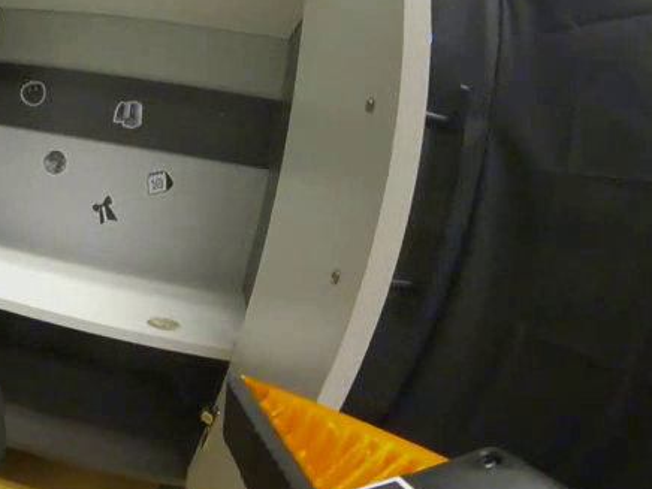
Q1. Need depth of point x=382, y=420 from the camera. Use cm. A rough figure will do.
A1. 123 centimeters.

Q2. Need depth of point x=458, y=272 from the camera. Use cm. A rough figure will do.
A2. 116 centimeters.

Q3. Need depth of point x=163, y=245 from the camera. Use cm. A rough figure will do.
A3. 67 centimeters.

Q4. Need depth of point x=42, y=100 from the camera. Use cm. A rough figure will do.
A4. 58 centimeters.

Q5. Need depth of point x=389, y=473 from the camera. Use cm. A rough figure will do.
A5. 10 centimeters.

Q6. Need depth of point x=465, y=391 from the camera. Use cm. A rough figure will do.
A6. 107 centimeters.

